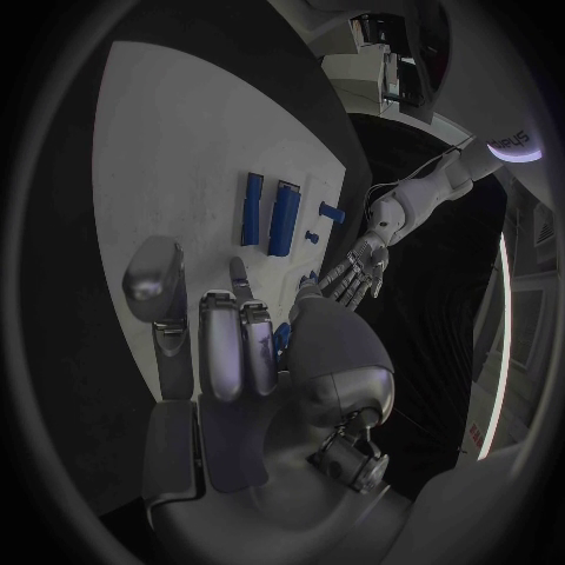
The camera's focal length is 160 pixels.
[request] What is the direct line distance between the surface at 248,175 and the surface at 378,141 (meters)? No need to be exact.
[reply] 1.32 meters
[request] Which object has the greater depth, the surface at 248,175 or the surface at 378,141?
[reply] the surface at 378,141
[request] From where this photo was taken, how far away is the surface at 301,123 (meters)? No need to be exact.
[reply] 0.17 meters
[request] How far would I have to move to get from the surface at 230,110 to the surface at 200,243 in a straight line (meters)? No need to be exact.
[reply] 0.10 meters
